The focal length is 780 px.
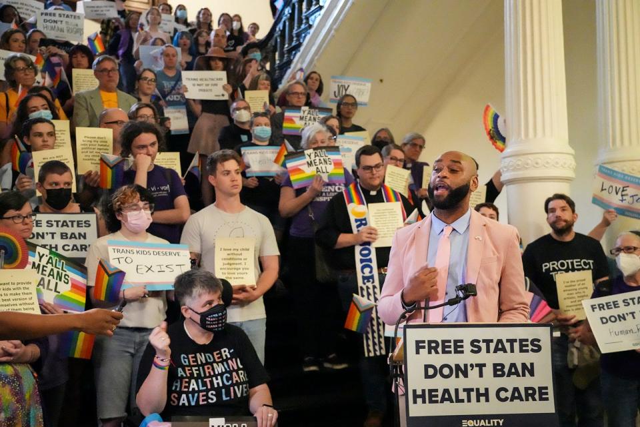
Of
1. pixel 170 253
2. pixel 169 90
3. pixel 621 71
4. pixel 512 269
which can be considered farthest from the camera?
pixel 169 90

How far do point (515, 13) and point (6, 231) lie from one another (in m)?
4.45

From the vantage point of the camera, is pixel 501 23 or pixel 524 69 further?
pixel 501 23

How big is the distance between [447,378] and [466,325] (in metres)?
0.20

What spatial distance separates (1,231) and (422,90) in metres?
8.07

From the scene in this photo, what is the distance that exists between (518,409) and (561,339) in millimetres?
2931

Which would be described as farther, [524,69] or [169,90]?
[169,90]

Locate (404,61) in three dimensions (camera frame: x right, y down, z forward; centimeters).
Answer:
(117, -211, 1080)

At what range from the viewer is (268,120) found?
7016 mm

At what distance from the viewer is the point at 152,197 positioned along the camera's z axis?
4906 mm

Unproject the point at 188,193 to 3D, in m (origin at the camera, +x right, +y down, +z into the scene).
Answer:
(-1.21, -0.18, 7.16)

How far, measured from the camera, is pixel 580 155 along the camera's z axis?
31.1ft

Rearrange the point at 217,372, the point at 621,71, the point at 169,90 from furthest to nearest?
1. the point at 169,90
2. the point at 621,71
3. the point at 217,372

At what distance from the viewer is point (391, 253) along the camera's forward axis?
11.5 feet

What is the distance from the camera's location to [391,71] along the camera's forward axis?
10859mm

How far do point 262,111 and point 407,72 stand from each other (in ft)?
11.9

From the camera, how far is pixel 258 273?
17.4ft

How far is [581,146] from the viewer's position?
951cm

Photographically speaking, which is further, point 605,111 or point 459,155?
point 605,111

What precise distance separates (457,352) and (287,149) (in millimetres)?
4054

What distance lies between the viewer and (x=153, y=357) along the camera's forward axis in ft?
12.5

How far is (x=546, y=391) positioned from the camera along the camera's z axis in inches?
115

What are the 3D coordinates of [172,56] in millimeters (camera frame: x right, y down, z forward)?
(-1631, -1734, 8633)
